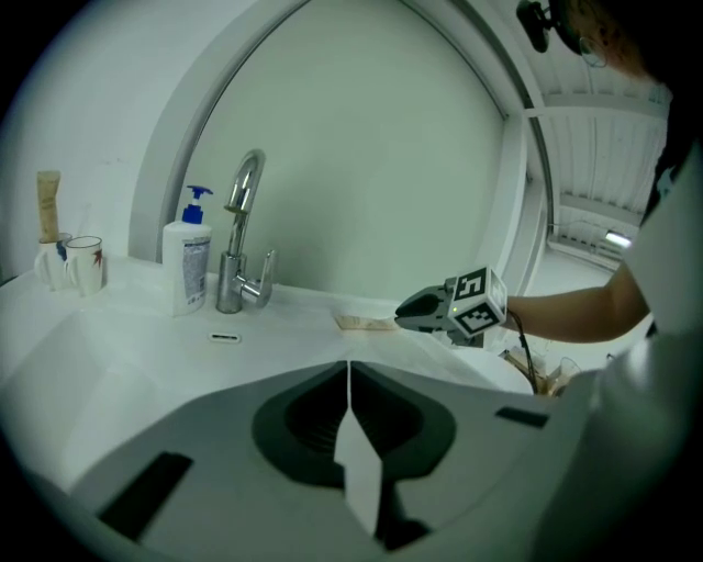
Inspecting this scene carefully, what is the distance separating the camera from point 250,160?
0.400 feet

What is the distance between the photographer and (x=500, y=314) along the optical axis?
0.177m

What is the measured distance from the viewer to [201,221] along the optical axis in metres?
0.195

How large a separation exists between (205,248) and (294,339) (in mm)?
225

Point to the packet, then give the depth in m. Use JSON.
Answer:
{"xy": [365, 322], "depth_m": 0.432}

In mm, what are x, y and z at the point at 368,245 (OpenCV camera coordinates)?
(63, -129, 591)

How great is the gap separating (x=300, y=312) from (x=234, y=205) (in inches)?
11.10

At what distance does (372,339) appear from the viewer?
1.273ft

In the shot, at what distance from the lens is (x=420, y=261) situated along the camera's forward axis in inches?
29.38

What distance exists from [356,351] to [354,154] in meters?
0.567

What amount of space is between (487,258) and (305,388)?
1.337 metres

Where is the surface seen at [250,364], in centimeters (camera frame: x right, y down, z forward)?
(-16.4, 13.9, 23.1)

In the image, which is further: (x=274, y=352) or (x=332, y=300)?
(x=332, y=300)

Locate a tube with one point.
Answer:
[48, 206]

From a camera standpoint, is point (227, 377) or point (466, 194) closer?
point (227, 377)

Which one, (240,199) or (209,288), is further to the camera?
(209,288)

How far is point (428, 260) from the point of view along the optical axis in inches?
30.52

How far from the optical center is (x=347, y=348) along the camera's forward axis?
13.26 inches

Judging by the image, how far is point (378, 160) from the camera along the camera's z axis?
49.0 cm

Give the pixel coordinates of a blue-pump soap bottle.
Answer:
[186,262]
